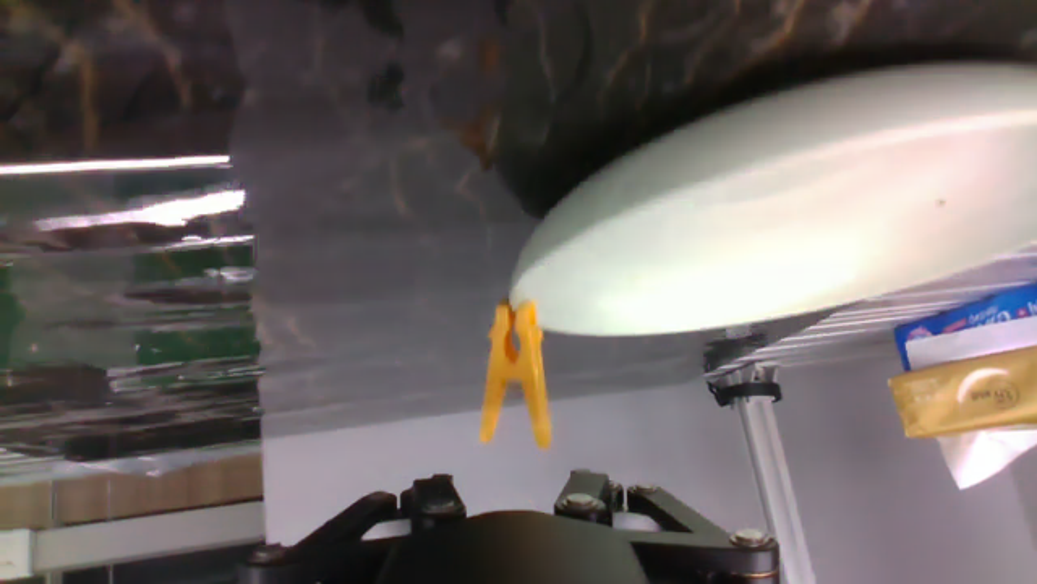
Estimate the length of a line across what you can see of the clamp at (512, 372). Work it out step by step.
Physical span ~ 2.2 cm
Opposite edges: (487, 370), (544, 376)
Span in pixels = sqrt((544 - 487)**2 + (376 - 370)**2) = 57 px
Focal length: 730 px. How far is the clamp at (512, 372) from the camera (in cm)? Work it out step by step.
Distance = focal length * physical span / span in pixels = 730 * 2.2 / 57 = 28.2 cm
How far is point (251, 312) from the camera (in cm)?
32.0
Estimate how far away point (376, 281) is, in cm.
30.3
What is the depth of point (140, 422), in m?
0.54
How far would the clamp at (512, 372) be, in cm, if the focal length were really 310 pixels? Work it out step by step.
Distance = focal length * physical span / span in pixels = 310 * 2.2 / 57 = 12.0 cm
